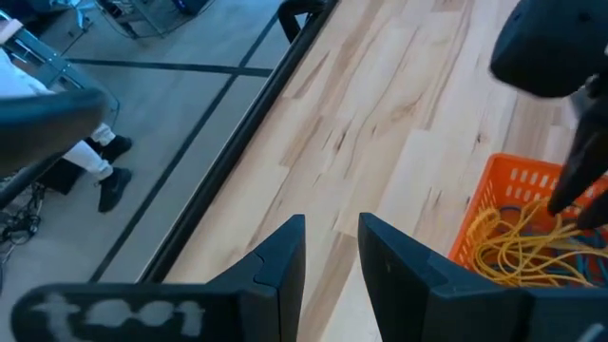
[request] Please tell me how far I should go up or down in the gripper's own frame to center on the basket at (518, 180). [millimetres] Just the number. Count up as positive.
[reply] -39
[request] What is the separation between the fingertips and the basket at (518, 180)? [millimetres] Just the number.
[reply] 229
